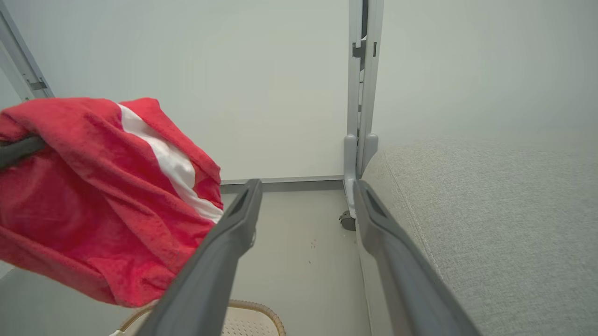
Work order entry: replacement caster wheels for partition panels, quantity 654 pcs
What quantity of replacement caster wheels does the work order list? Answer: 654 pcs
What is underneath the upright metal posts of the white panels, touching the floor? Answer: A dark caster wheel is under the posts.
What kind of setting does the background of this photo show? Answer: It is an indoor space with a plain grey floor and white panels.
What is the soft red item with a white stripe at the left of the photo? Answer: a piece of fabric or clothing
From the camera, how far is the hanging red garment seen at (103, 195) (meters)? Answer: roughly 0.174m
